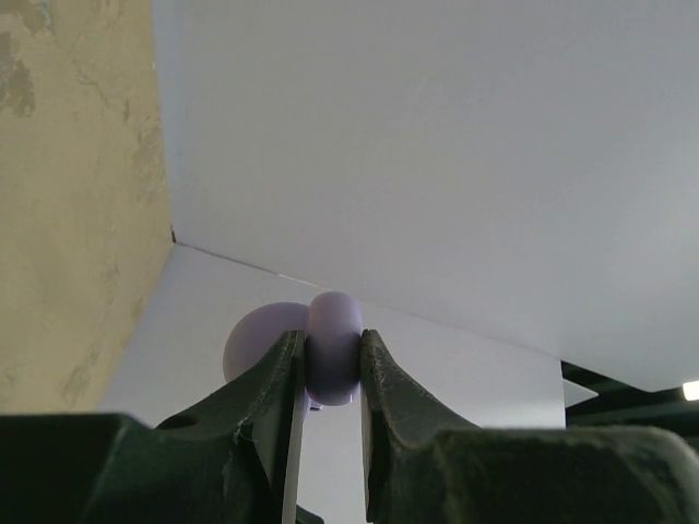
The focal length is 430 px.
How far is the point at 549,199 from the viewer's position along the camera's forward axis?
1.903ft

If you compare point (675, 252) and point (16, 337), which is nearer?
point (16, 337)

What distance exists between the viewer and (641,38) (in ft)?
1.290

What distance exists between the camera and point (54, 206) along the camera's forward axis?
1.143 ft

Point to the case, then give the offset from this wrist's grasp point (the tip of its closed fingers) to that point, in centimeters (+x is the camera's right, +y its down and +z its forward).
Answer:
(333,317), offset (0.1, -0.7, -0.3)

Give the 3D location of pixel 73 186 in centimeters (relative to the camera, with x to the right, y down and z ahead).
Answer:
(-24.7, -7.0, 36.8)

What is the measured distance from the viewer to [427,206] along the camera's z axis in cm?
63.5

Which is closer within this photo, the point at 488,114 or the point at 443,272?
the point at 488,114

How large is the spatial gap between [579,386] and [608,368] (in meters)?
0.204

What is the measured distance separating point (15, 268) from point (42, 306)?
0.072 metres

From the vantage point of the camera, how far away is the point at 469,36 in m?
0.416

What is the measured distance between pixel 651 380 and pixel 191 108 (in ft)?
3.884

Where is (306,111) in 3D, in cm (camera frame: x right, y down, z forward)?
(-6.0, -19.0, 52.2)

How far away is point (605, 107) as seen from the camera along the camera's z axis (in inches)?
17.93

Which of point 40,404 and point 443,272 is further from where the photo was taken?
point 443,272

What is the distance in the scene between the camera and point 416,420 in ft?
0.238

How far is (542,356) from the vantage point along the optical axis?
39.86 inches

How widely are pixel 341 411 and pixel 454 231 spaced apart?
15.46 inches
